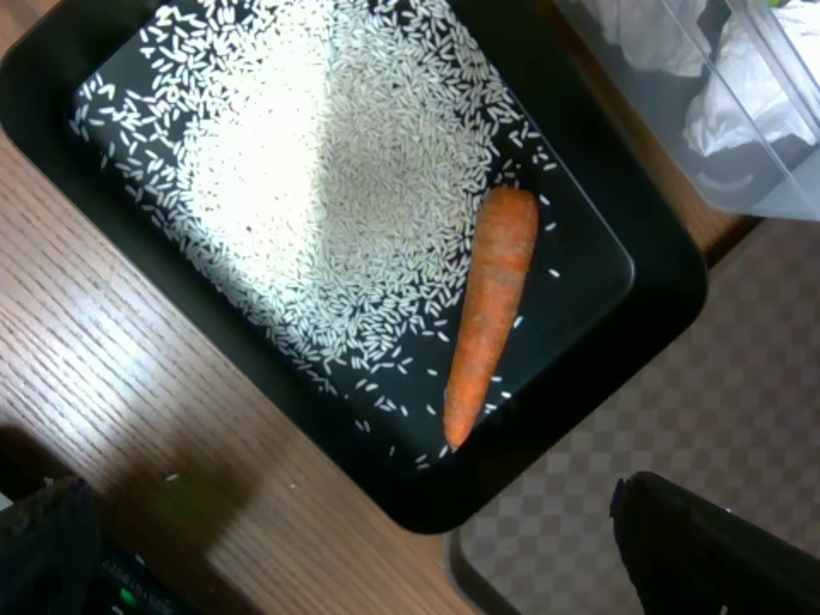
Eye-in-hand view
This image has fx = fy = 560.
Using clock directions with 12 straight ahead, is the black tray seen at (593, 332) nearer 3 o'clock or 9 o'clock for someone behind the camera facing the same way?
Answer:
3 o'clock
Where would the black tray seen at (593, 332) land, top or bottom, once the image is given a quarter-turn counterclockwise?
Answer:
top
